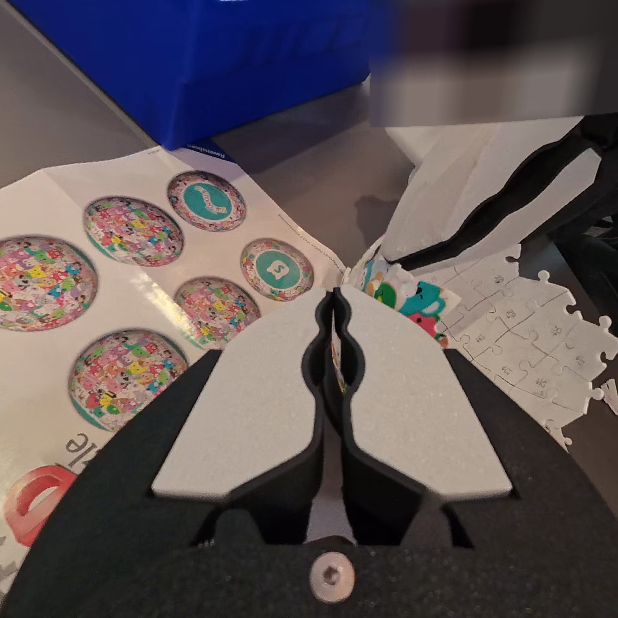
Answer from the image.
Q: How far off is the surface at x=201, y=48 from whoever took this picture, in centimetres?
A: The surface at x=201, y=48 has a depth from the camera of 18 cm.
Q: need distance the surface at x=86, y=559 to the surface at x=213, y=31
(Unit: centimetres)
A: The actual distance between the surface at x=86, y=559 and the surface at x=213, y=31 is close to 20 cm.
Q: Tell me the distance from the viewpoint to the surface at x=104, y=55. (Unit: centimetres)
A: The camera's distance to the surface at x=104, y=55 comes out to 21 cm.
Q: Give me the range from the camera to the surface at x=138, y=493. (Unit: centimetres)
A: The photo places the surface at x=138, y=493 at a depth of 6 cm.
